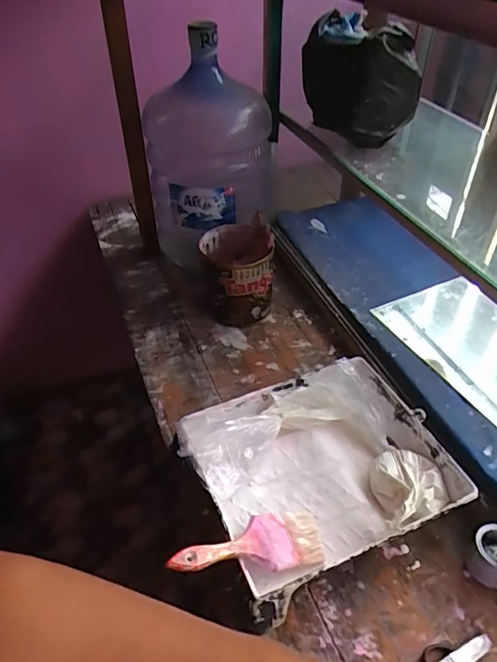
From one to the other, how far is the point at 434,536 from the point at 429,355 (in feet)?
1.112

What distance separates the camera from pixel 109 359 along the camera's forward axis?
1660 mm

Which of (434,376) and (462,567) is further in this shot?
(434,376)

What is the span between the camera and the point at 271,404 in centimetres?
80.1

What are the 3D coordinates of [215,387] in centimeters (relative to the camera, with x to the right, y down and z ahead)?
(-6.1, 10.3, 89.5)

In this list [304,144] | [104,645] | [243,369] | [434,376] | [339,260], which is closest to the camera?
[104,645]

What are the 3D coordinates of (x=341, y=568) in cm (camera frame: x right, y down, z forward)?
(12.5, 31.9, 65.6)

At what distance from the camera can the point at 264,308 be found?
102.0cm

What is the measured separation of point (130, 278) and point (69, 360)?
0.599 meters

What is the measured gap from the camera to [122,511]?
5.130ft

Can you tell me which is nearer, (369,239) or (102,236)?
(369,239)

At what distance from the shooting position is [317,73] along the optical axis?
92.7cm

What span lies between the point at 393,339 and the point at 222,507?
46.1cm

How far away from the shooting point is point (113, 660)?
0.321m

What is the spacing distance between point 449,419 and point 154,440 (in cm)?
111.5

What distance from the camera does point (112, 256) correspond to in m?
1.257

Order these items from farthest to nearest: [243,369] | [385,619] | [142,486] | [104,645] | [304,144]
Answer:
[142,486]
[304,144]
[243,369]
[385,619]
[104,645]

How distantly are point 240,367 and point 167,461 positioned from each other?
807mm

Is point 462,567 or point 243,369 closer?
point 462,567

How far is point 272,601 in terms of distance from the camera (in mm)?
573

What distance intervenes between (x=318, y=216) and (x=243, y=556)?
0.943m

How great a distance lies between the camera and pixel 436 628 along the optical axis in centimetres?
60.9

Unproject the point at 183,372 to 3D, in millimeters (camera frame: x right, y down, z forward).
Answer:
(-126, 80, 939)
